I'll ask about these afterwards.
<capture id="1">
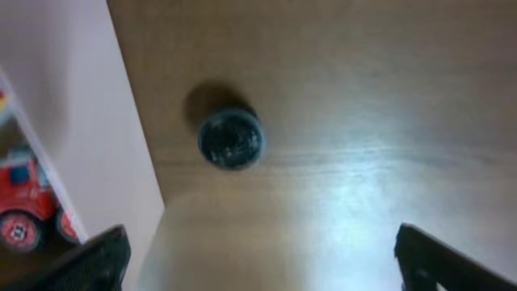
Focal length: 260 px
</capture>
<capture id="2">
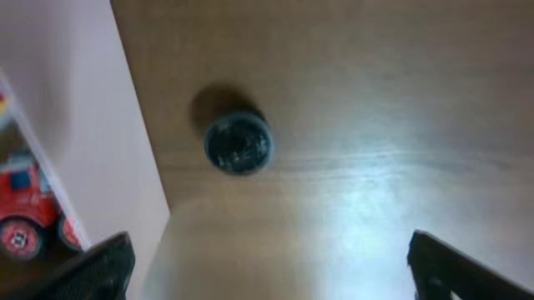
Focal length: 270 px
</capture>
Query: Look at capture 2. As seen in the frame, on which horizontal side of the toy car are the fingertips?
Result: right
